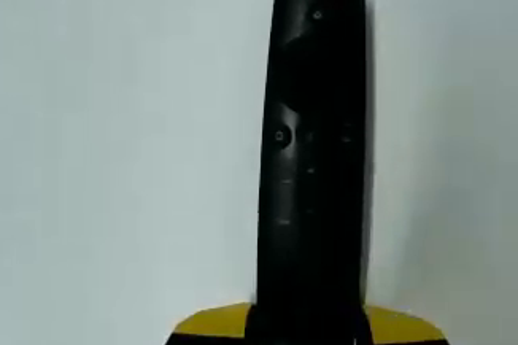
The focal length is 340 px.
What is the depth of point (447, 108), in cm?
13.5
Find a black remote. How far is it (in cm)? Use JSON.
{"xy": [307, 310], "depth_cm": 10.4}
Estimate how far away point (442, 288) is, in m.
0.125
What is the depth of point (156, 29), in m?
0.147
